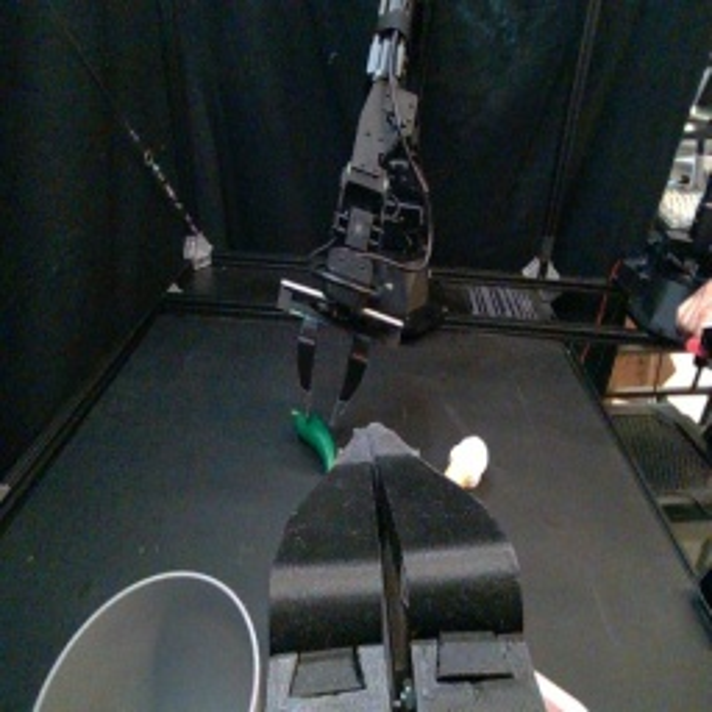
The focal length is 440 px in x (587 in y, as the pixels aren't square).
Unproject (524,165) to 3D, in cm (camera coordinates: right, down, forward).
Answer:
(37.9, -32.1, 97.5)

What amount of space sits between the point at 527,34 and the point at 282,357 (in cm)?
69.0

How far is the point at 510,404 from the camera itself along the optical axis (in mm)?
669

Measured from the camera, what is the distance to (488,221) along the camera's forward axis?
1015 mm

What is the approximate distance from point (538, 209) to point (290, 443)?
73.3cm

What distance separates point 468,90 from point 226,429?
0.715 metres

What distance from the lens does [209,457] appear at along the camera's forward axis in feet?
1.925

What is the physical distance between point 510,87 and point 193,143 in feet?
2.293

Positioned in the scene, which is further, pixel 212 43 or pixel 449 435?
pixel 212 43

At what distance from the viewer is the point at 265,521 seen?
1.674 ft

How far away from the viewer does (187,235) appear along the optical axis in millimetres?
1023

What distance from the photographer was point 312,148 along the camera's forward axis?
99.9 centimetres

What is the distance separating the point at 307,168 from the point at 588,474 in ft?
2.486

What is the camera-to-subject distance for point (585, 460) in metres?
0.584

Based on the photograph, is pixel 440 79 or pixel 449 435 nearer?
pixel 449 435

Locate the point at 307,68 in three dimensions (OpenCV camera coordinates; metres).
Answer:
(-0.108, -0.478, 0.961)

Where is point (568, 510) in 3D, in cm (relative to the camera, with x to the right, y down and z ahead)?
(25.9, 14.0, 52.5)

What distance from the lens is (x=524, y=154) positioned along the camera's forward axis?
0.967 metres

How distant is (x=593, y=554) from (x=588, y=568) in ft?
0.062

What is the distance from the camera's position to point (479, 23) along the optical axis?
0.872m
